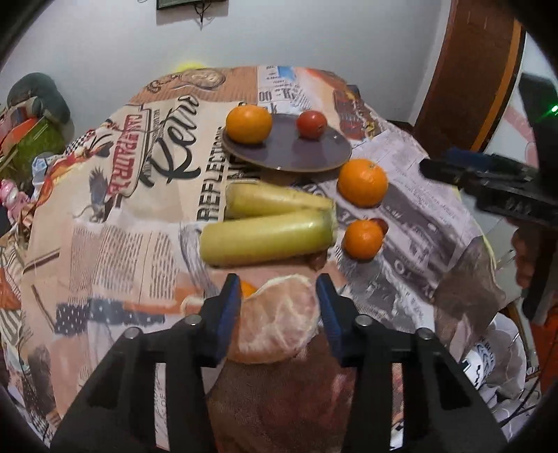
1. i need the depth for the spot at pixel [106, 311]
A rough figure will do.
~5 inches.
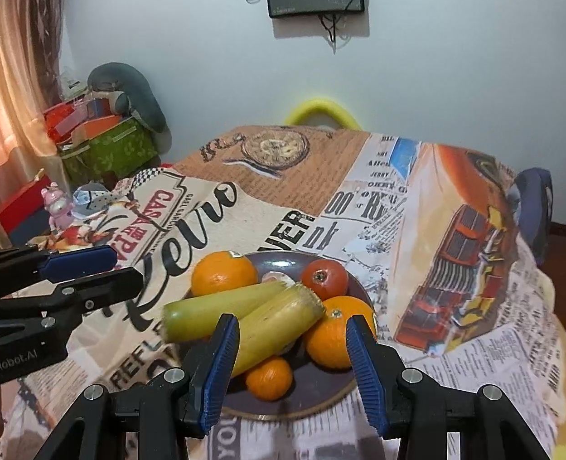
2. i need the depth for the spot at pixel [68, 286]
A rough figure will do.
~4 inches.
